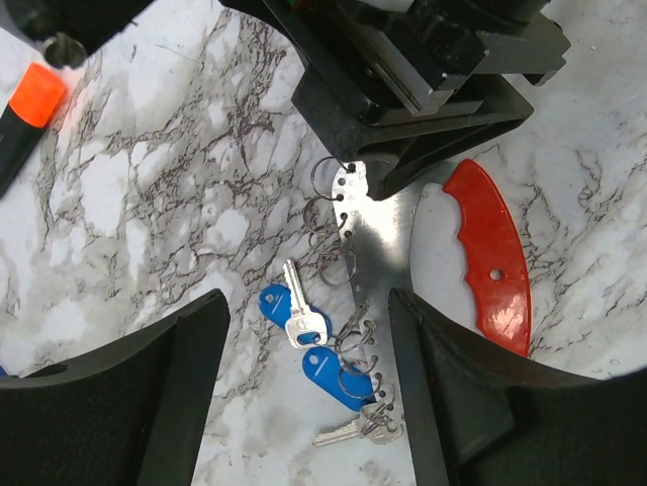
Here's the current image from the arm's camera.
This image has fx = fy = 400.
Moving forward 25 centimeters along where it's aimed, does the hand stay short of the orange-capped black marker at (27, 113)?
[1] Yes [2] No
2

The silver key at (304, 321): how far in front of the fingers, along the direction the hand points?
[1] 3.3 centimeters [2] 6.5 centimeters
1

how far sideways is the blue key at (321, 367) from the tool tip
0.4 centimeters to the right.

hand lined up w/ the silver key at (304, 321) to within 3.5 centimeters?
[1] Yes [2] No
2

For alignment with the orange-capped black marker at (27, 113), is a left correction of the hand required?
[1] No [2] Yes
2

